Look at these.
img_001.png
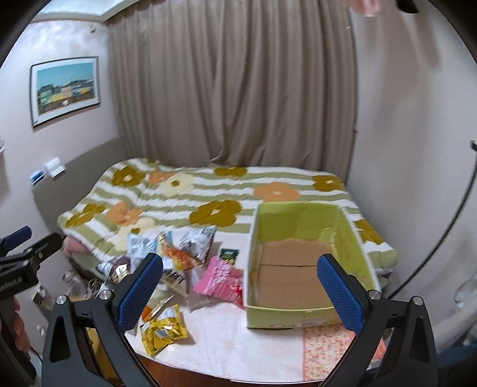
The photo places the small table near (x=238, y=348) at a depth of 258 millimeters.
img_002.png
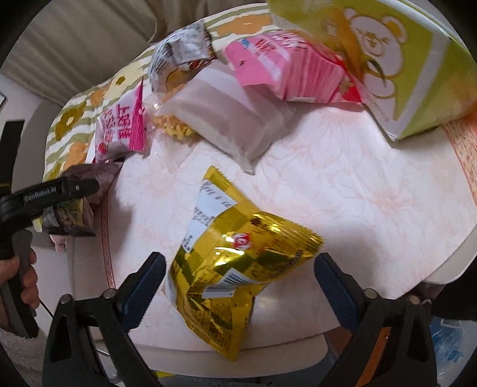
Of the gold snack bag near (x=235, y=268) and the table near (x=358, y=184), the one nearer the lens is the gold snack bag.
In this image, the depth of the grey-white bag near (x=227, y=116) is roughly 125 millimeters.
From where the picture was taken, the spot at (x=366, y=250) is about 101 millimeters away.
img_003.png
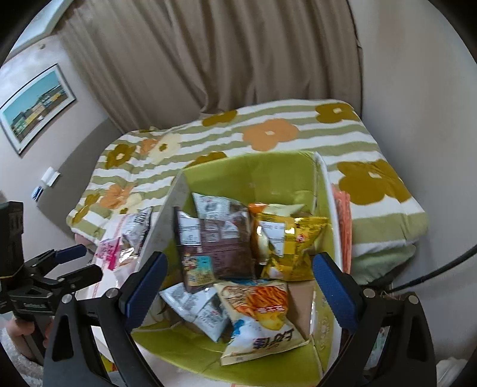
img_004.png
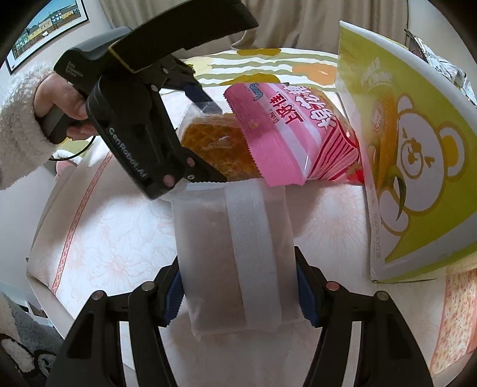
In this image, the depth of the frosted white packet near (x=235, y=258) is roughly 87 millimeters.
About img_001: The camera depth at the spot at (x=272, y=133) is 1370 millimeters.
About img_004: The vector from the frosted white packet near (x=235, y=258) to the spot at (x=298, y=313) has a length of 50 millimeters.
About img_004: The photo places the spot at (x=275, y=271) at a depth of 87 millimeters.
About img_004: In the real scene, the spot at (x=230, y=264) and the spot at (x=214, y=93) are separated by 236 millimeters, point to point.
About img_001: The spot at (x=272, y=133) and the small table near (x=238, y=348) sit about 1413 millimeters from each other.
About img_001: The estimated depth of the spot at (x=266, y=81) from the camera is 1176 millimeters.
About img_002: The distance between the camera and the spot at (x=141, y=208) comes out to 164 millimeters.
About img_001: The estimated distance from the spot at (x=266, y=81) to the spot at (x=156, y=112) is 956 millimeters.
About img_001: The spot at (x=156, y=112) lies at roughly 1336 millimeters from the camera.
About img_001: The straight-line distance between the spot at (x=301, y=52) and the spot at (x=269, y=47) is 244 millimeters.
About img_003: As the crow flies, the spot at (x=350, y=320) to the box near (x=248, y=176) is 284 millimeters.
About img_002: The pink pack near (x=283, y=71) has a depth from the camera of 91 millimeters.
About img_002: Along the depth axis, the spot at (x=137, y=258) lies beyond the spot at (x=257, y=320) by 42 millimeters.
